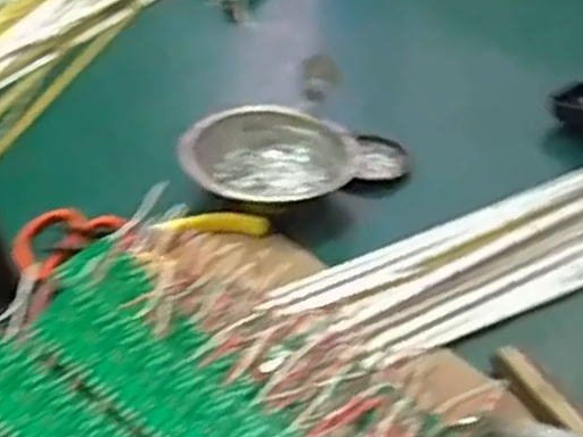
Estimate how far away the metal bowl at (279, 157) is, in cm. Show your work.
Opposite edges: (177, 155), (408, 155)
Real span ≈ 17.8 cm
Apparent span = 408 - 177 = 231 px
Focal length ≈ 900 px
Depth = focal length × real span / apparent span = 900 × 17.8 / 231 = 69.4 cm
